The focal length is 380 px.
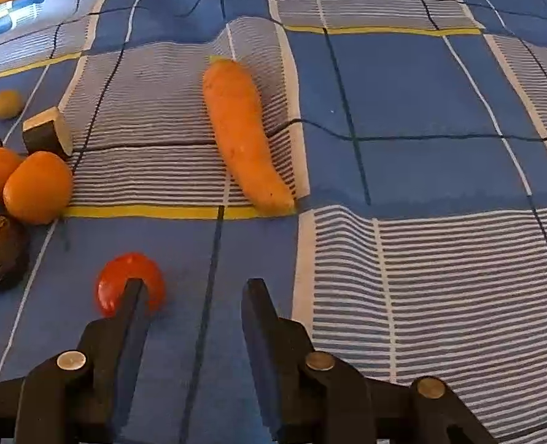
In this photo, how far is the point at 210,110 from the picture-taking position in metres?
0.198

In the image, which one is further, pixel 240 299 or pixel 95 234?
pixel 95 234

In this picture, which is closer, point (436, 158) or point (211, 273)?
point (211, 273)

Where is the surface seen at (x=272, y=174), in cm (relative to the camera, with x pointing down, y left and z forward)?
(-2.2, 0.0, 17.4)

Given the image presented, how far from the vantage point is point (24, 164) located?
16.6 cm

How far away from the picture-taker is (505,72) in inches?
8.93

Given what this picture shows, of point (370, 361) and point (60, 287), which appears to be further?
point (60, 287)

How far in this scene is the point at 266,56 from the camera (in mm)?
223

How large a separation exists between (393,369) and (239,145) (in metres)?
0.123

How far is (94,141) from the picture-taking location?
0.216 m

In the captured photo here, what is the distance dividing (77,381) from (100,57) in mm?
276

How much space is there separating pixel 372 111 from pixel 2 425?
0.223m

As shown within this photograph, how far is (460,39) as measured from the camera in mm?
247

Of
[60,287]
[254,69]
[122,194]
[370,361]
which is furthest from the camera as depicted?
[254,69]

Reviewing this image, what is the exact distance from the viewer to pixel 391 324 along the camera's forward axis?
14.5 centimetres

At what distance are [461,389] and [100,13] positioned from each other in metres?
0.376

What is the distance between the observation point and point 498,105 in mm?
210

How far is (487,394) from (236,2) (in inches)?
11.79

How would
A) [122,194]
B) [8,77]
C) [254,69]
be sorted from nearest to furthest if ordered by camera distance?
[122,194], [254,69], [8,77]

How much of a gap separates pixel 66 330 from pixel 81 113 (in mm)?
158

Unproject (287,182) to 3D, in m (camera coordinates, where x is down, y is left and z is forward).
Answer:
(-0.018, -0.007, 0.176)

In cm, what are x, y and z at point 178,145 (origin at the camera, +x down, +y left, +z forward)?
(-4.4, 5.4, 20.8)

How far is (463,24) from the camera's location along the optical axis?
0.256 m
